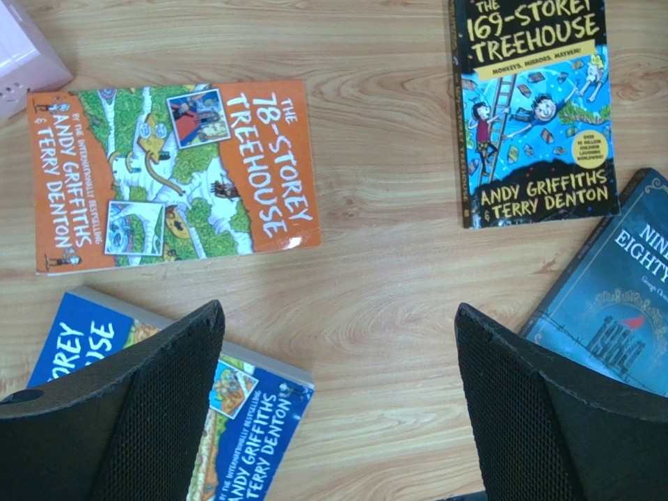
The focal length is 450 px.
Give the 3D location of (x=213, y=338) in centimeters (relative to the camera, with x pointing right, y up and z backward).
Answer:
(-3.6, -2.6, -13.5)

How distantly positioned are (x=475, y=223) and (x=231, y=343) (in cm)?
22.8

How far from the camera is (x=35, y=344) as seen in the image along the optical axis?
352mm

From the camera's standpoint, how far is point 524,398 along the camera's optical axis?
0.299 ft

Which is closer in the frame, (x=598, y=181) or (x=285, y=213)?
(x=285, y=213)

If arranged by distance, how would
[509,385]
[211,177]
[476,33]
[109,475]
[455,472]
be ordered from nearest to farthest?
[109,475]
[509,385]
[211,177]
[476,33]
[455,472]

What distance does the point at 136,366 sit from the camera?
9.0 cm

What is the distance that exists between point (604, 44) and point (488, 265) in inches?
8.31

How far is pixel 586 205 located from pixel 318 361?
0.875ft

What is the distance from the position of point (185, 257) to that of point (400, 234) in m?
0.178

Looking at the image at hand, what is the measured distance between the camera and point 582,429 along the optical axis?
69 millimetres

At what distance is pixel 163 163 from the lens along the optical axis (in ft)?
1.090

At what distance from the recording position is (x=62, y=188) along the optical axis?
1.044 feet

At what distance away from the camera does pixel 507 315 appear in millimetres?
412

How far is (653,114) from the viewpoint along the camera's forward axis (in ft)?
1.388

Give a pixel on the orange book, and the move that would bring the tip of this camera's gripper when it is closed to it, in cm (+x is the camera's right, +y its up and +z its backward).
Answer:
(172, 172), offset (-12.0, 7.7, -18.3)

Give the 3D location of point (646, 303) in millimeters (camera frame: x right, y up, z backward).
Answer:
(288, -49, -406)

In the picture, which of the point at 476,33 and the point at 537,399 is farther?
the point at 476,33
